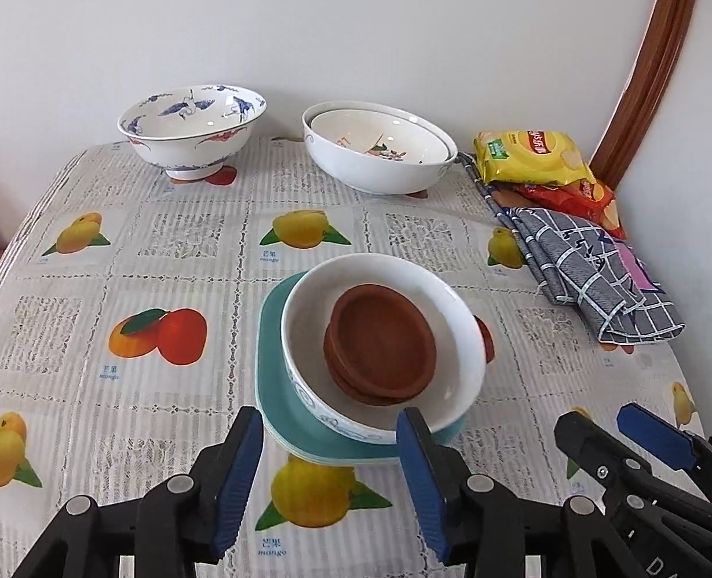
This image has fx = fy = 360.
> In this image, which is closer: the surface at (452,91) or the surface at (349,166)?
The surface at (349,166).
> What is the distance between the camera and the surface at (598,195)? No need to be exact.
0.47 m.
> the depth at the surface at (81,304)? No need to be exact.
0.24 m.
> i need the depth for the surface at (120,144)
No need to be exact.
0.42 m.
